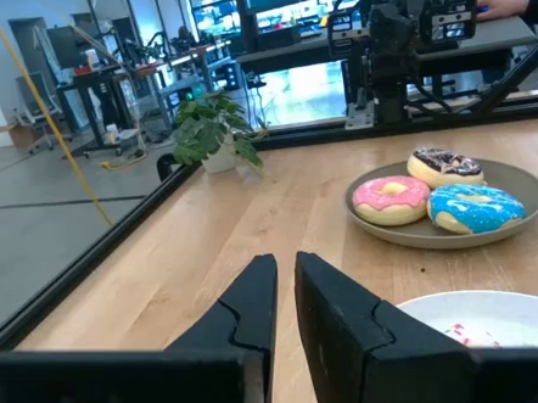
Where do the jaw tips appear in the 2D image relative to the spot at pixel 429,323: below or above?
above
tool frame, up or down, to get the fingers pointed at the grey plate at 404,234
down
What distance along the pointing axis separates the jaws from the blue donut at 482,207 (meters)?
0.239 meters
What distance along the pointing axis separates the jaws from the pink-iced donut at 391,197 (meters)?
0.301 meters
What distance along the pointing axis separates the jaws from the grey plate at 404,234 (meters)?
0.238 meters
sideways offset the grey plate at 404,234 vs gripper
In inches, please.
right by 5.5 inches
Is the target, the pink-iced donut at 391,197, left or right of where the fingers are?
right
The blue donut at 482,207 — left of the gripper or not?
no
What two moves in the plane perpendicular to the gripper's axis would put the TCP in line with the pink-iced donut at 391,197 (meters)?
right by 0.147 meters and down by 0.093 meters
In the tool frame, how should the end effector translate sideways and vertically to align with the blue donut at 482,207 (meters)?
right by 0.209 meters and down by 0.080 meters
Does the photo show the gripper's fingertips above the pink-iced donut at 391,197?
no
